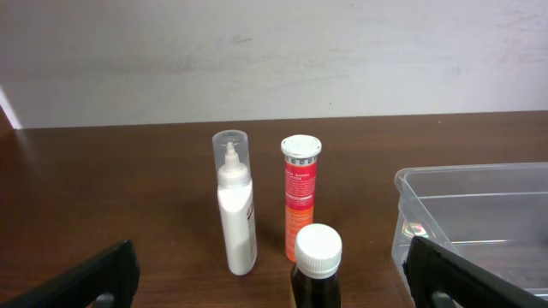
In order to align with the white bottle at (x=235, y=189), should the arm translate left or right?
left
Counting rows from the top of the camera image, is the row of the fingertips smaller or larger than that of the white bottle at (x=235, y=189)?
Larger.
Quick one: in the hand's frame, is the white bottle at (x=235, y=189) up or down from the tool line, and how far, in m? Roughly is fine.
0.06 down
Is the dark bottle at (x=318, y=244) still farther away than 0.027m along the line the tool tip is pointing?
Yes.
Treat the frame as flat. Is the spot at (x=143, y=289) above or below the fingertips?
Below.
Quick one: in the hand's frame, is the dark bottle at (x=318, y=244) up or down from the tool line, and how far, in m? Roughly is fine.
0.06 down
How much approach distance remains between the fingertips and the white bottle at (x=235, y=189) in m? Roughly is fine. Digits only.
0.13
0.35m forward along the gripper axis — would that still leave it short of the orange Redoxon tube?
No.
